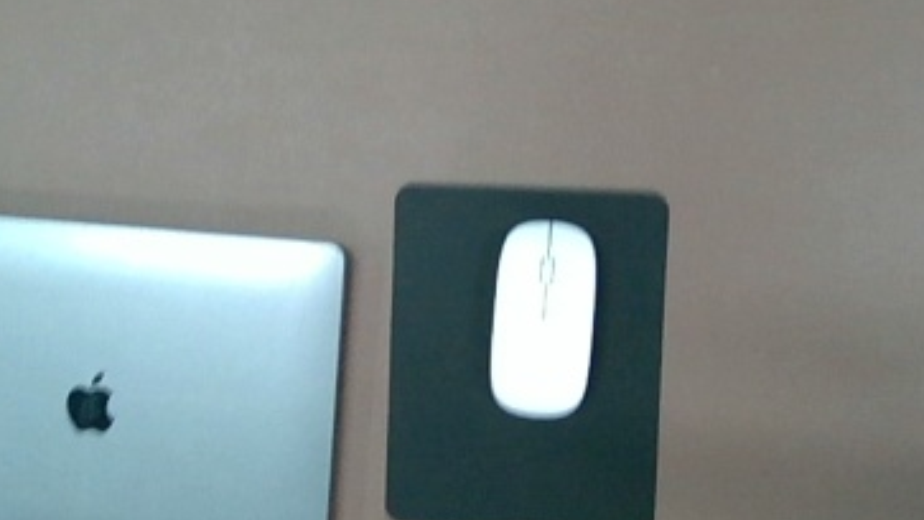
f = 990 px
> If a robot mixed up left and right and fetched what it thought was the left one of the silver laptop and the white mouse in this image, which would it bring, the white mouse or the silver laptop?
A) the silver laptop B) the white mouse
B
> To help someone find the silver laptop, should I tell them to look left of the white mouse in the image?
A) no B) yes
B
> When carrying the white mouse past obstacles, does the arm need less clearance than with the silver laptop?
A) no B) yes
B
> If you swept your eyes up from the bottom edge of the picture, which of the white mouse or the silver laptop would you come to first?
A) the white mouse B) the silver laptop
B
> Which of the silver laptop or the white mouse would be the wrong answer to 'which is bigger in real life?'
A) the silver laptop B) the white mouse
B
